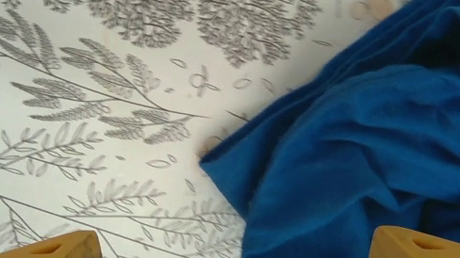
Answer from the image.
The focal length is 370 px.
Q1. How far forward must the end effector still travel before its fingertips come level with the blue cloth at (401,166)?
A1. About 7.2 centimeters, forward only.

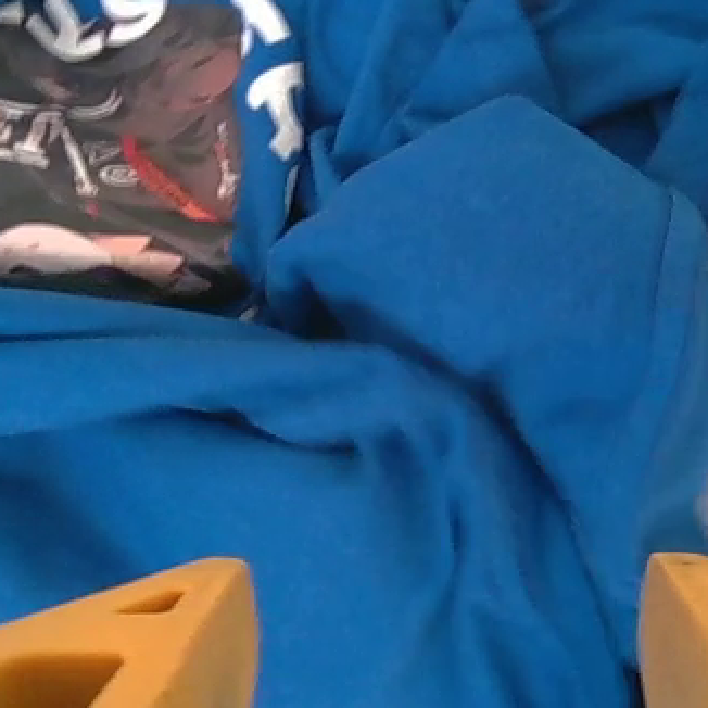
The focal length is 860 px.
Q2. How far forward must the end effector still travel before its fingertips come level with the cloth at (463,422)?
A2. About 11.1 centimeters, forward only.

